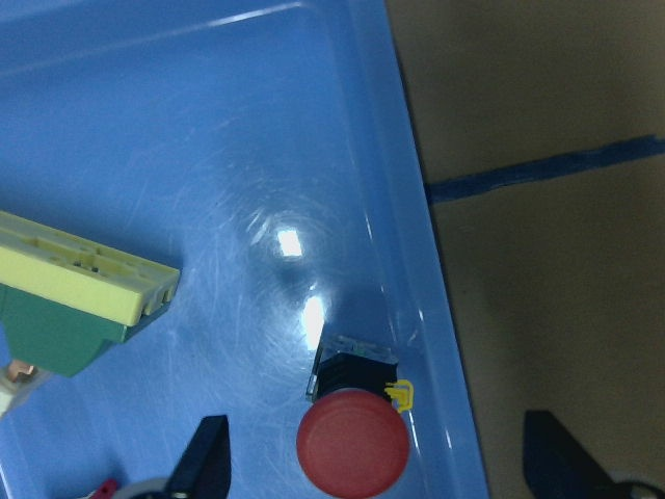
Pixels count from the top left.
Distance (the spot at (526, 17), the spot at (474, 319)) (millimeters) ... 140
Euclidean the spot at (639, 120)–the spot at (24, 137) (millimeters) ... 287
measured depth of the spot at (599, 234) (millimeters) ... 227
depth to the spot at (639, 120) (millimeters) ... 220
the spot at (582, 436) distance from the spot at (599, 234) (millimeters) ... 101
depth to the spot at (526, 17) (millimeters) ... 216
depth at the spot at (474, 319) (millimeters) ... 233
